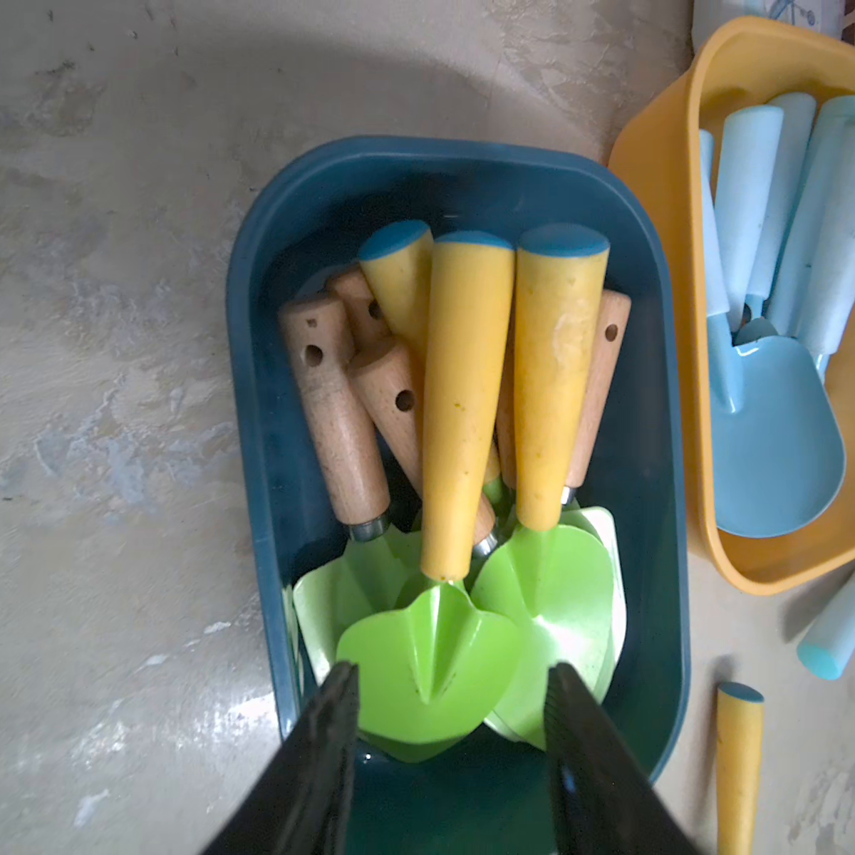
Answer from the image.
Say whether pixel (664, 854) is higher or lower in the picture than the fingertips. Lower
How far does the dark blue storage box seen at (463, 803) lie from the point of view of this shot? 20.2cm
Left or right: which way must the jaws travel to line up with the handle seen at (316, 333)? Left
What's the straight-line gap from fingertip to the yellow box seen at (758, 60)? 27.2cm
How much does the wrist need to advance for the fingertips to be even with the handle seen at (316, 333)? 9.7cm
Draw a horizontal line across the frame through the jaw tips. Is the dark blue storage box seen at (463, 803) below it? Yes
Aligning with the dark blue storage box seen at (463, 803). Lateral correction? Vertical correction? 0.1cm to the right, 14.1cm down
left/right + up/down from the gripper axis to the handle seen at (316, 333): 4.9cm to the left, 3.7cm up
